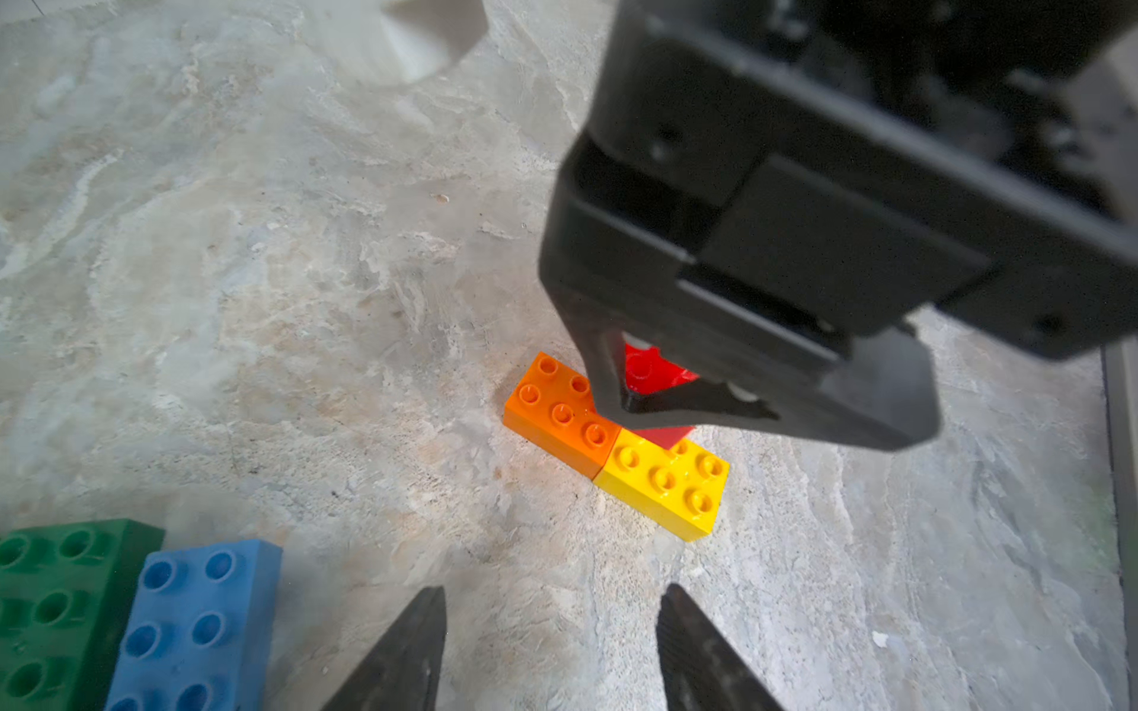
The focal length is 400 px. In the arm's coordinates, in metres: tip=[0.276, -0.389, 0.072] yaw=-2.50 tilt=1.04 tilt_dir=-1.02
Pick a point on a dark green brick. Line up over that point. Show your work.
Dark green brick: pixel (101, 556)
Going straight down, the gripper lands at: (529, 612)
Gap right in the image ≈ -0.138 m
Gap up in the image ≈ 0.012 m
Image right, in the arm's axes = (cos(yaw), sin(yaw)) = (cos(-2.50), sin(-2.50)) = (-0.801, -0.598)
Image up, in the arm's axes = (-sin(yaw), cos(yaw)) = (0.598, -0.801)
Move = gap right * image right + gap up * image up = -0.138 * (-0.801, -0.598) + 0.012 * (0.598, -0.801) = (0.118, 0.073) m
Target = tip + move = (0.276, -0.389) + (0.118, 0.073) = (0.394, -0.316) m
Distance to move = sqrt(0.118^2 + 0.073^2) = 0.139 m
Lined up already (within 0.02 m)? 0.139 >= 0.02, so no
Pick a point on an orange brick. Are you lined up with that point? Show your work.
Orange brick: pixel (551, 413)
Going straight down, the gripper lands at: (529, 612)
Gap right in the image ≈ 0.005 m
Gap up in the image ≈ 0.069 m
Image right, in the arm's axes = (cos(yaw), sin(yaw)) = (cos(-2.50), sin(-2.50)) = (-0.801, -0.598)
Image up, in the arm's axes = (-sin(yaw), cos(yaw)) = (0.598, -0.801)
Move = gap right * image right + gap up * image up = 0.005 * (-0.801, -0.598) + 0.069 * (0.598, -0.801) = (0.037, -0.058) m
Target = tip + move = (0.276, -0.389) + (0.037, -0.058) = (0.313, -0.447) m
Distance to move = sqrt(0.037^2 + (-0.058)^2) = 0.069 m
Lined up (within 0.02 m)? 0.069 >= 0.02, so no
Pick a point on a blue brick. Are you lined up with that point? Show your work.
Blue brick: pixel (199, 628)
Going straight down, the gripper lands at: (529, 612)
Gap right in the image ≈ -0.102 m
Gap up in the image ≈ -0.006 m
Image right, in the arm's axes = (cos(yaw), sin(yaw)) = (cos(-2.50), sin(-2.50)) = (-0.801, -0.598)
Image up, in the arm's axes = (-sin(yaw), cos(yaw)) = (0.598, -0.801)
Move = gap right * image right + gap up * image up = -0.102 * (-0.801, -0.598) + (-0.006) * (0.598, -0.801) = (0.078, 0.066) m
Target = tip + move = (0.276, -0.389) + (0.078, 0.066) = (0.354, -0.323) m
Distance to move = sqrt(0.078^2 + 0.066^2) = 0.102 m
Lined up (within 0.02 m)? 0.102 >= 0.02, so no
